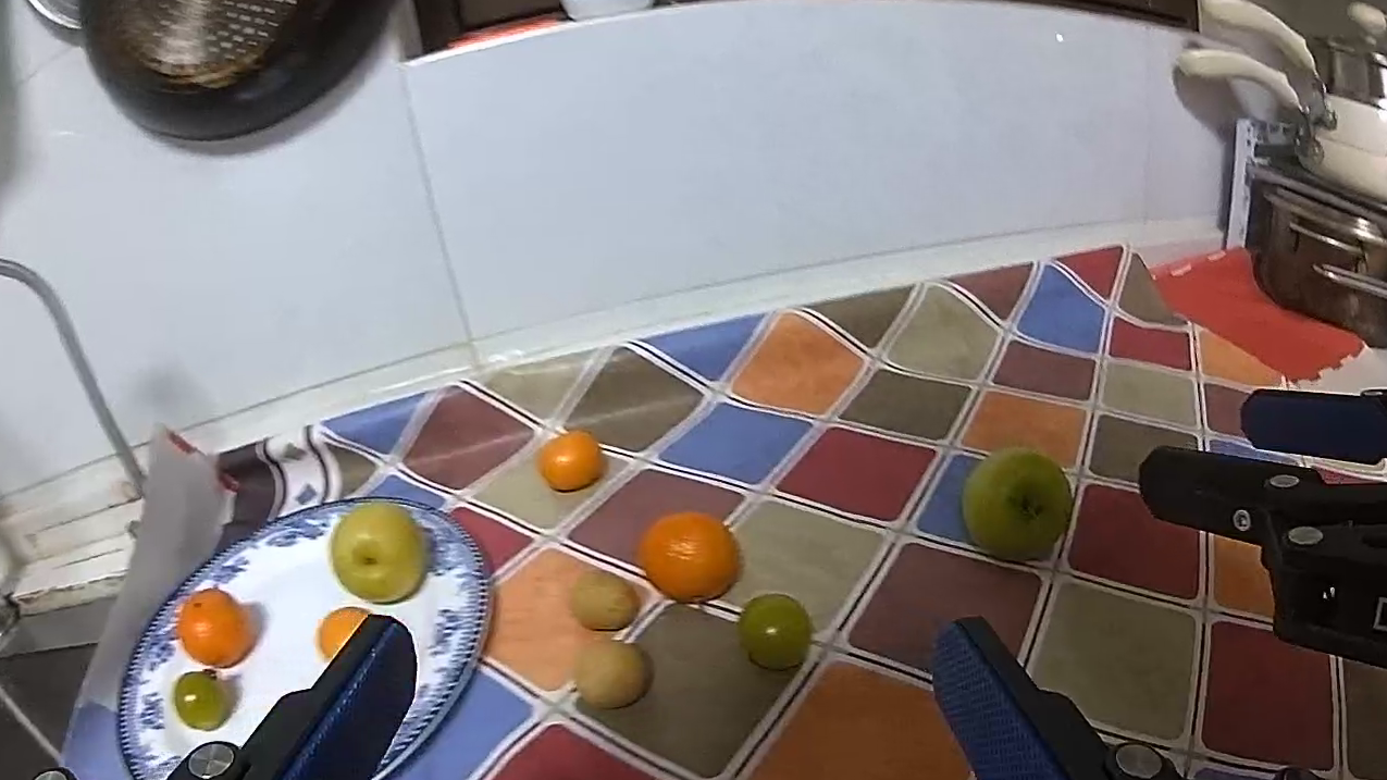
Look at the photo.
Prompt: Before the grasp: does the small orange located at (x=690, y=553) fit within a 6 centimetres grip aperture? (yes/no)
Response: yes

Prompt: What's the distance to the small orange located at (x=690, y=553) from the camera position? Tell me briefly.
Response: The small orange located at (x=690, y=553) lies at roughly 26.6 centimetres from the camera.

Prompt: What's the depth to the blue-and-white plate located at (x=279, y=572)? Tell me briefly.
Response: The estimated depth of the blue-and-white plate located at (x=279, y=572) from the camera is 33.0 centimetres.

